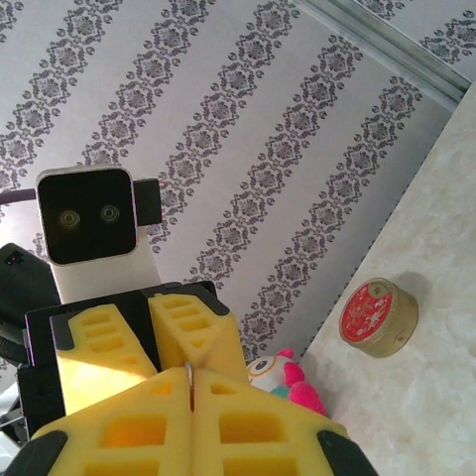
object width the round red-lidded tin (cm) = 9.4
camera-to-round red-lidded tin distance (cm) = 47.7
